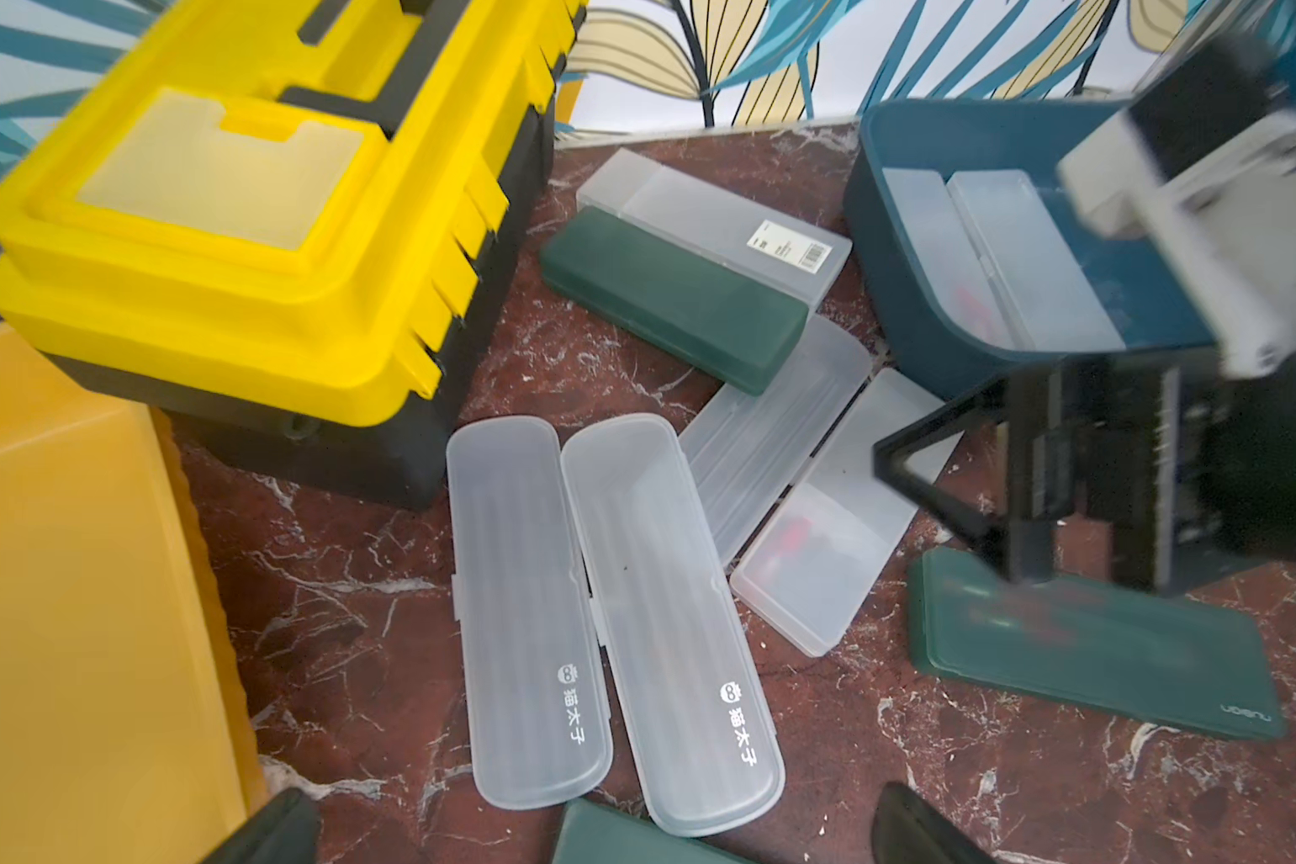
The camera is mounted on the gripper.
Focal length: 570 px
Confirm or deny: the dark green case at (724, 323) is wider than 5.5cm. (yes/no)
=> yes
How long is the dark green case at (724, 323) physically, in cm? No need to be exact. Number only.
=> 20
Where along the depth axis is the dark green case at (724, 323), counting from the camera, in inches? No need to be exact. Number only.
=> 15
